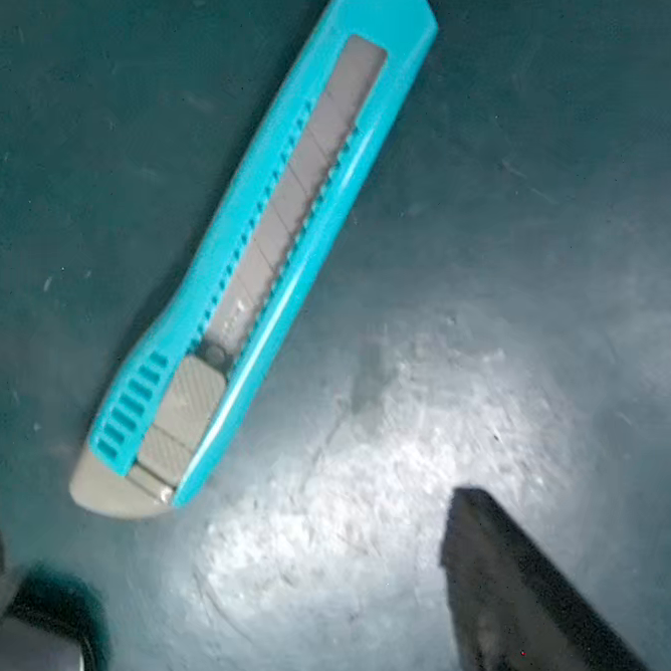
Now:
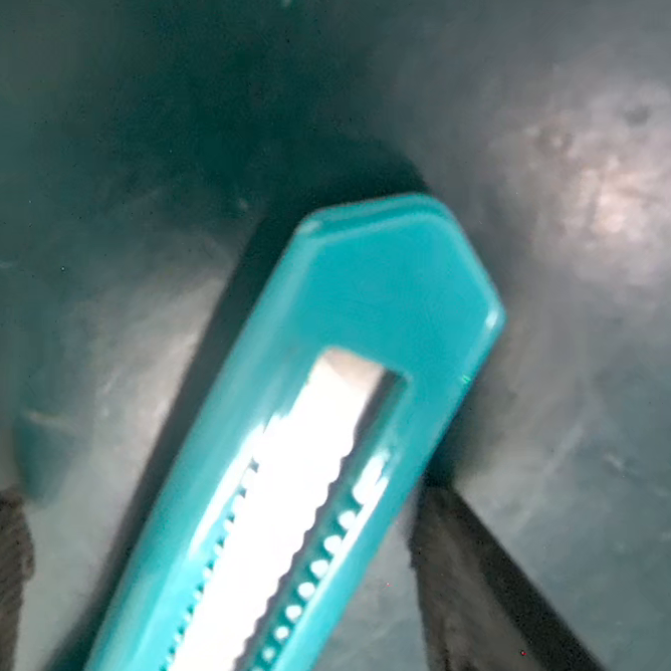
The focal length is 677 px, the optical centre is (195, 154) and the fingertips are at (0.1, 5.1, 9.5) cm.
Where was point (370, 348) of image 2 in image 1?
[372, 34]
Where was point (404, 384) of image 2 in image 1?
[388, 58]
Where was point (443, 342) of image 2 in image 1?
[407, 35]
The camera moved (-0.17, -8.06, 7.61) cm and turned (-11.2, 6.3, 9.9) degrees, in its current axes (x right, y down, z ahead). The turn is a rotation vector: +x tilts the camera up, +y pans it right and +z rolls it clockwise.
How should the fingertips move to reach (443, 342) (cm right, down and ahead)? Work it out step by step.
In image 1: (407, 35)
Lens distortion: small
Without the rotation = (407, 35) rotated by (11.2, -6.3, -9.9) degrees = (302, -133)
Shift in y = -133 − 342 = -475 px
Pixels from centre = -133 − 154 = -287 px
Depth = (focal length × move down − pixels from centre × move ahead) / shift = (677 × (-8.06) − (-287) × 7.61) / (-475) = (-5456.62 − (-2184.07)) / (-475) = -3272.55 / (-475) = 6.9 cm
Right of the camera = (x − centre x) × depth / focal length = (443 − 195) × 6.9 / 677 = 2.5 cm
Down from the camera = (y − centre y) × depth / focal length = (342 − 154) × 6.9 / 677 = 1.9 cm
From the fingertips = (right, down, depth) − fingertips = (2.5, 1.9, 6.9) − (0.1, 5.1, 9.5) = (2.4, -3.2, -2.6) cm
Between the fingers? no
